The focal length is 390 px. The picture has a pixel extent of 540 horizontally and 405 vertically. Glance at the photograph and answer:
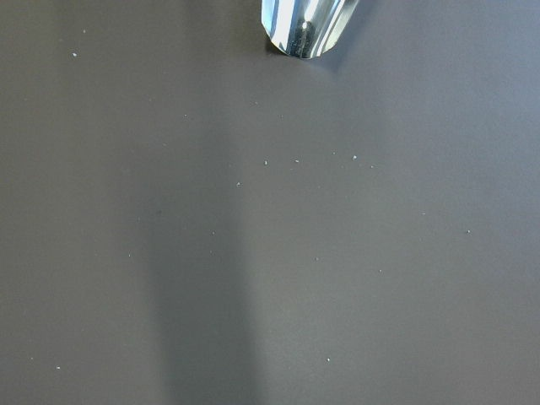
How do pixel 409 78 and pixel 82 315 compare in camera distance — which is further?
pixel 82 315

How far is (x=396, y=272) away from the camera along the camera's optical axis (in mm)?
353

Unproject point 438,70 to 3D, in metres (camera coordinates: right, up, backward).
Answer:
(0.147, 0.115, -0.343)

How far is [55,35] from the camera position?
364 mm

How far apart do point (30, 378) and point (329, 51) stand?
0.421m

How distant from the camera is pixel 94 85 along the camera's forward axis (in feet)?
1.193

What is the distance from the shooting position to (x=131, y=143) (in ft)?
1.193

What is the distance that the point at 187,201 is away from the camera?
0.363 meters

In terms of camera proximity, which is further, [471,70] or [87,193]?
[87,193]

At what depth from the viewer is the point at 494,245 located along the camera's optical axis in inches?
13.63

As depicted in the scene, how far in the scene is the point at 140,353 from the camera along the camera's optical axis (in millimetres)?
371

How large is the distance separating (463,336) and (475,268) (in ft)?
0.204

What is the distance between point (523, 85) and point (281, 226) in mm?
245

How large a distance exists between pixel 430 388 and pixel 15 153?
0.446 metres

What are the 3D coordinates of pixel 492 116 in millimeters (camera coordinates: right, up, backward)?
(194, 74, -342)

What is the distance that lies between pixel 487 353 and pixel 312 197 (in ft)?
0.691

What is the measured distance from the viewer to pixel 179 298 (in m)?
0.367

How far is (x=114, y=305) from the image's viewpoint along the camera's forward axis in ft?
1.217

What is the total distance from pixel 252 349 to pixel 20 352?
8.97 inches

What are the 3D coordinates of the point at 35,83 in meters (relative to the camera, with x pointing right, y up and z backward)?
(-0.222, 0.112, -0.367)
